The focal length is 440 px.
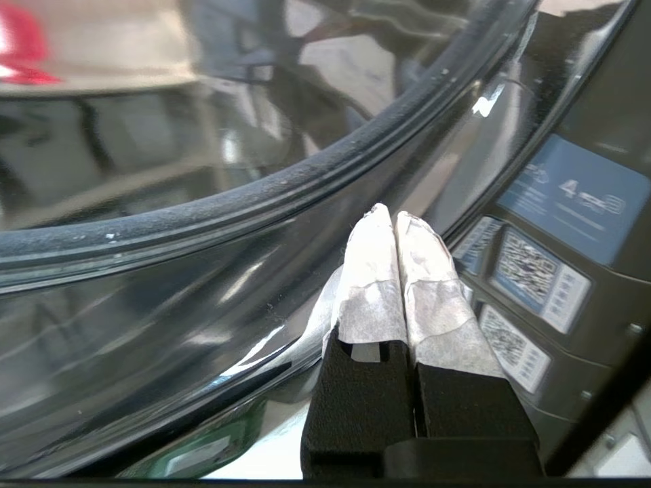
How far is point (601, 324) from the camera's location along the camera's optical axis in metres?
0.471

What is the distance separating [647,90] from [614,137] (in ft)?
0.152

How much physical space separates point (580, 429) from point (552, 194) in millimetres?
338

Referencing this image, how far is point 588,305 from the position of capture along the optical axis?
1.526ft

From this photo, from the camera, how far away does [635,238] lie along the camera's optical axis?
0.374 metres

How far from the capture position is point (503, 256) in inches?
21.58

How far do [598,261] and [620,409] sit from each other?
18.7 cm

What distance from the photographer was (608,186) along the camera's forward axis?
14.41 inches

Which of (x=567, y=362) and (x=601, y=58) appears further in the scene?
(x=567, y=362)

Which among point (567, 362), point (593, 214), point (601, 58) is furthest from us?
point (567, 362)

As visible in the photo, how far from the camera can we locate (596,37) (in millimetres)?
314

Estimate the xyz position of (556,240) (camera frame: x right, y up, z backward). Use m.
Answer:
(0.245, 0.004, -0.454)

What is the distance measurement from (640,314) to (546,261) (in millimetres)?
104

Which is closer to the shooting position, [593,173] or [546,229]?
[593,173]

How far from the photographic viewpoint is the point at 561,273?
47.1 centimetres

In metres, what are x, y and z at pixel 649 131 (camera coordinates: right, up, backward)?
(0.241, 0.084, -0.312)

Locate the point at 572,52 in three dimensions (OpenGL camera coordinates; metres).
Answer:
(0.195, 0.151, -0.336)

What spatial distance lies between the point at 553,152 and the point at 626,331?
22.2 cm

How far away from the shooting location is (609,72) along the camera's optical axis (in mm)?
318

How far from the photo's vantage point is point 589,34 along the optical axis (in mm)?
317

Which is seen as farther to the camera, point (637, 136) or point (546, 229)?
point (546, 229)

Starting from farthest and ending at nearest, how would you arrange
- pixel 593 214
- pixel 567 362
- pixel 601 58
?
pixel 567 362 > pixel 593 214 > pixel 601 58

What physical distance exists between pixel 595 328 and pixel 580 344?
0.133ft
